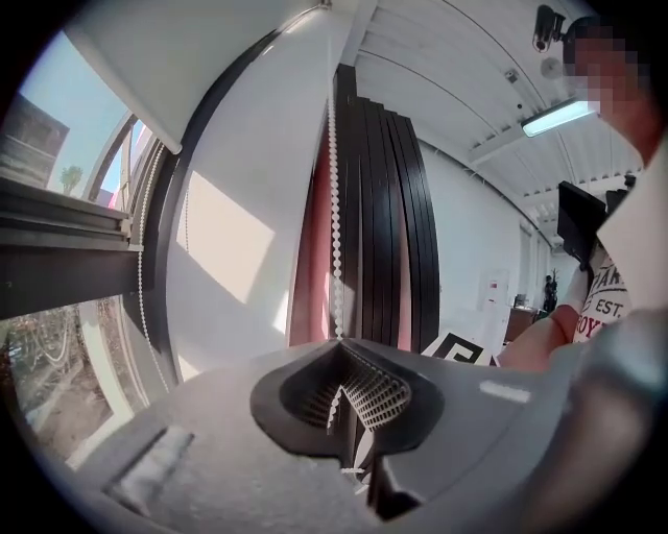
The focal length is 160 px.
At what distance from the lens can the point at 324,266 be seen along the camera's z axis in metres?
0.332

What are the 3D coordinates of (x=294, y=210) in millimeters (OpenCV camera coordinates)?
(-68, -94, 261)

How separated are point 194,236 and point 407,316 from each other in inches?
24.07

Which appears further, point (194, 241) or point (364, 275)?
point (364, 275)

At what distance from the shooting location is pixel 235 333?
9.55 inches

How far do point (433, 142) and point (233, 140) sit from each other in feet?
7.386

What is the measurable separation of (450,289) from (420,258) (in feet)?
4.932

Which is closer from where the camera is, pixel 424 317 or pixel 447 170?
pixel 424 317

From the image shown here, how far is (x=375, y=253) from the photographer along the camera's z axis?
46.6cm

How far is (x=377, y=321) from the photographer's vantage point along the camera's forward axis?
467 millimetres

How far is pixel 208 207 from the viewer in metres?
0.231

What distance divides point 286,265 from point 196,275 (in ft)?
0.554

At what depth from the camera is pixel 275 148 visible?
0.824 ft

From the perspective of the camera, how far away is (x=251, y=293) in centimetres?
24.8

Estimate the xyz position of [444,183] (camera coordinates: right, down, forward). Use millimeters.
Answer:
(1372, -1020, 1609)

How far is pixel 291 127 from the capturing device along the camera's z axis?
0.255 meters

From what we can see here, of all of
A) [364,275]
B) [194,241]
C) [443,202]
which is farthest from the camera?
[443,202]
